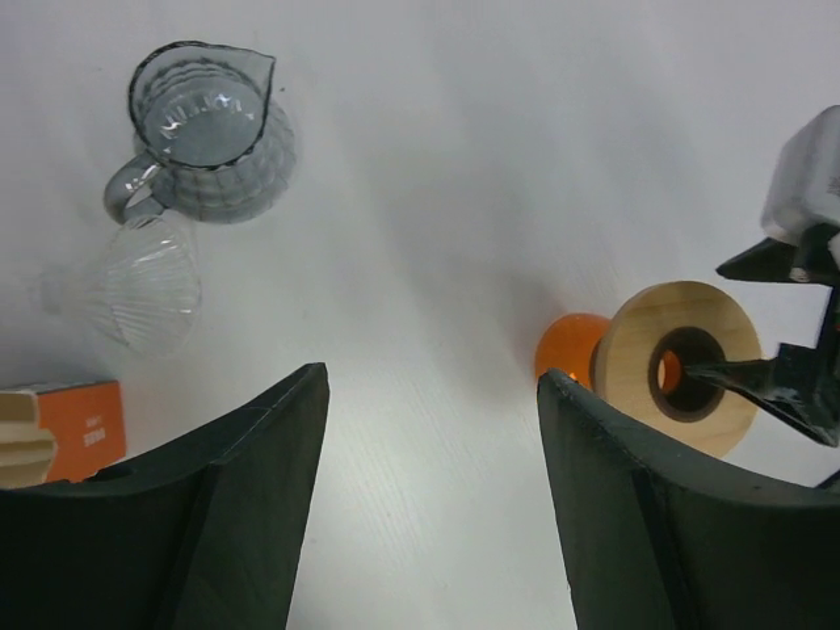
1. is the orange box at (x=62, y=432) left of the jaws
Yes.
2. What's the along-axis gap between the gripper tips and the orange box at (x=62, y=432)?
About 41 mm.
